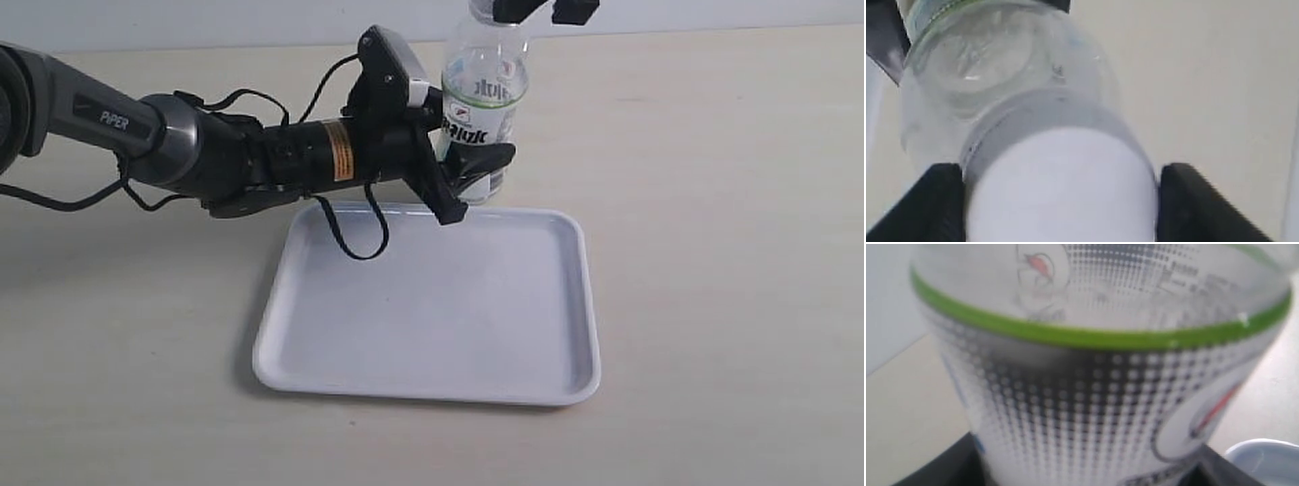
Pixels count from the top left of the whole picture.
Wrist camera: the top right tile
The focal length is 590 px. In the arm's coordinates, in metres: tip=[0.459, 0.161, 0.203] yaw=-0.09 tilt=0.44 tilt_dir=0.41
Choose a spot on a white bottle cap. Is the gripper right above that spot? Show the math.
White bottle cap: at (1057, 217)
Spot straight below the gripper: (896, 44)
Gap right in the picture ≈ -0.010 m, after correcting for the viewing angle (in raw pixels, the point is right of the landing spot)
Gap up in the picture ≈ 0.009 m, after correcting for the viewing angle (in raw pixels, the point is below the landing spot)
Picture right, in the arm's axes = (cos(yaw), sin(yaw)) = (cos(-0.09), sin(-0.09)) = (0.996, -0.090)
Picture up, in the arm's axes = (-sin(yaw), cos(yaw)) = (0.090, 0.996)
Move = gap right × picture right + gap up × picture up = -0.010 × (0.996, -0.090) + 0.009 × (0.090, 0.996) = (-0.009, 0.010) m
Goal = tip + move = (0.459, 0.161) + (-0.009, 0.010) = (0.450, 0.171) m
Distance to move = √((-0.009)² + 0.010²) = 0.013 m
Lined up (within 0.02 m)? 0.013 < 0.02, so yes
